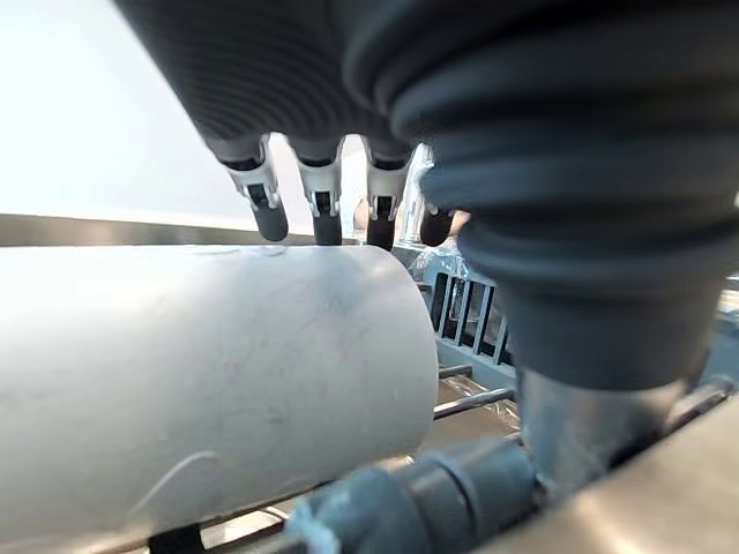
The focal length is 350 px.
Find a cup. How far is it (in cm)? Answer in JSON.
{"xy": [198, 382], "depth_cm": 7.6}
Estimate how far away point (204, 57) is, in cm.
6.3
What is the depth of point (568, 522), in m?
0.064
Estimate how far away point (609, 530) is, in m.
0.061
